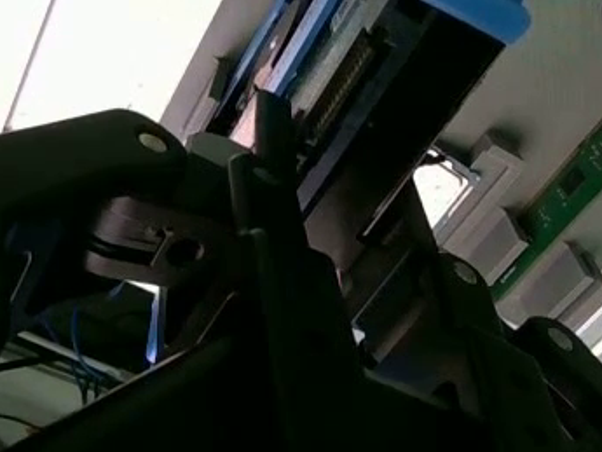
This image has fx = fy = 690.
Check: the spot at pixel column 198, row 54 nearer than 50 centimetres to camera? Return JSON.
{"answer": true}
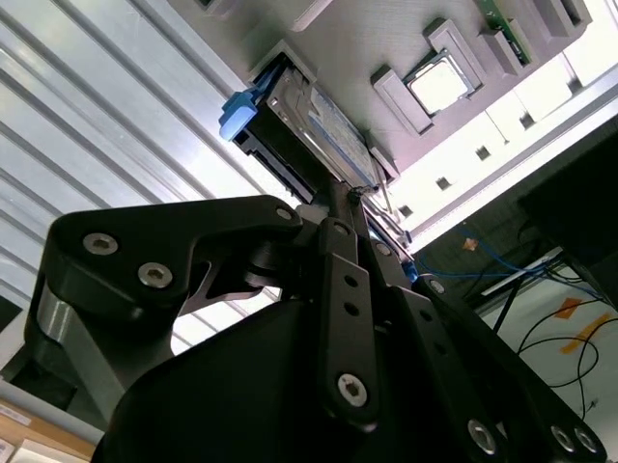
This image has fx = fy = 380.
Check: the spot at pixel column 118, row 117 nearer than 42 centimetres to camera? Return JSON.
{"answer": true}
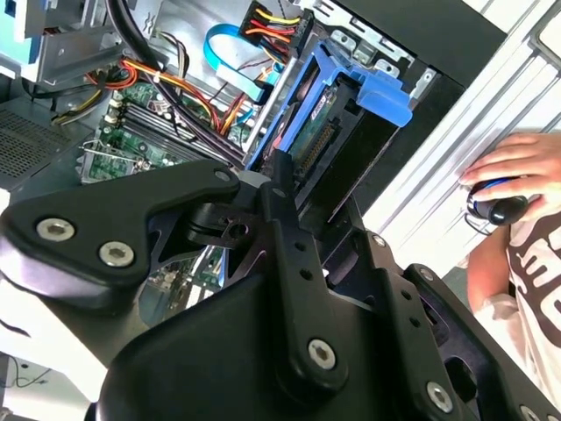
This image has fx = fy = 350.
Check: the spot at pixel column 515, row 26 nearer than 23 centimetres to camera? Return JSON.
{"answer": false}
